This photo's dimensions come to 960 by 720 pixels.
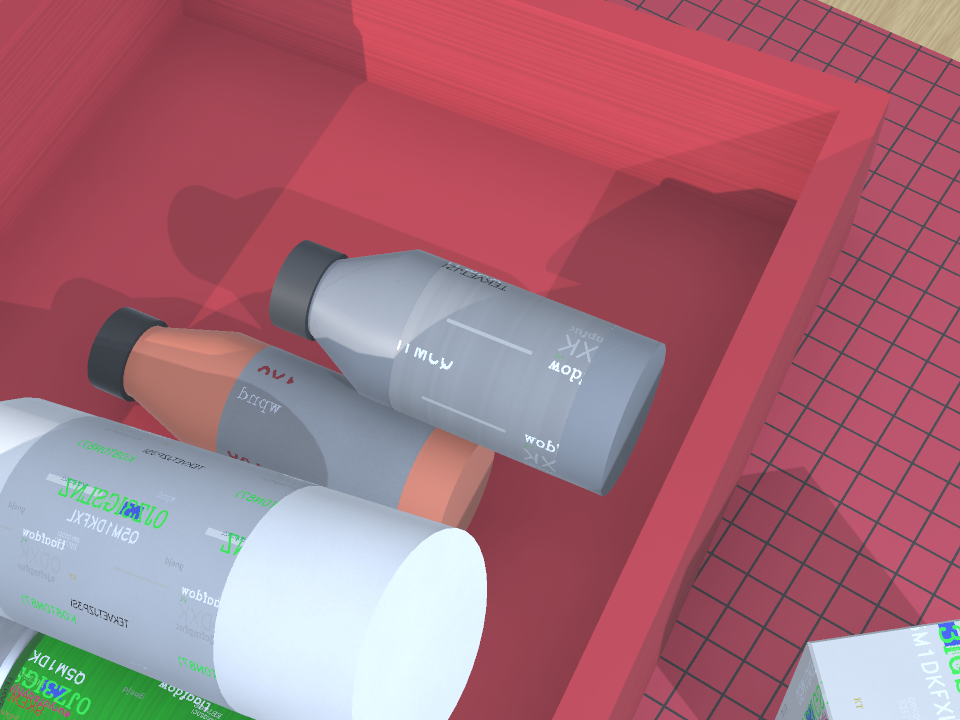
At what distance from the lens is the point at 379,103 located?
623mm

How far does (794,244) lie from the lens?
0.493 metres

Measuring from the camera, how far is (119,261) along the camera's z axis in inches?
22.98

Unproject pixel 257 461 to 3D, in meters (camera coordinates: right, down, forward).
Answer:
(-0.072, 0.033, 0.504)

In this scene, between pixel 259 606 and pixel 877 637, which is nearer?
pixel 259 606

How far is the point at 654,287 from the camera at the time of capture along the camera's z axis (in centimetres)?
57.3

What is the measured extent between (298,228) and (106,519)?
0.734 feet

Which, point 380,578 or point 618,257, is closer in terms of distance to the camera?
point 380,578

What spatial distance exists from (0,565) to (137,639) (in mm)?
46

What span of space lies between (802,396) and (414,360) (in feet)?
0.514

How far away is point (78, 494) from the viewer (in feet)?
1.290

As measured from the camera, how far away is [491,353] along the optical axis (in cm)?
46.3

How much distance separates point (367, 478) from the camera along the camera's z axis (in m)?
0.490

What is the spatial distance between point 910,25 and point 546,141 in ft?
3.908

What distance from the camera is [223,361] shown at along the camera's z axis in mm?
508

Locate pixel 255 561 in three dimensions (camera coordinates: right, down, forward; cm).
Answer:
(-5.3, 4.7, 36.6)

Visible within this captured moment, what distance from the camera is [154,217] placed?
0.594 metres

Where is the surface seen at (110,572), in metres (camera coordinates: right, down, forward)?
(-0.091, 0.052, 0.382)

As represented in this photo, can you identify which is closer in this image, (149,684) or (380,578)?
(380,578)

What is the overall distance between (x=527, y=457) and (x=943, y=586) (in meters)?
0.150

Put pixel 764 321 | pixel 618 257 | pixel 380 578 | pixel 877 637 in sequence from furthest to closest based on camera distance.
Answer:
pixel 618 257 > pixel 764 321 > pixel 877 637 > pixel 380 578

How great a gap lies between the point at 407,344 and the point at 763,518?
14.2 cm

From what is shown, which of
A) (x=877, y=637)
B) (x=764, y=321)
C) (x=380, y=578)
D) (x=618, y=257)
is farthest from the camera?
(x=618, y=257)
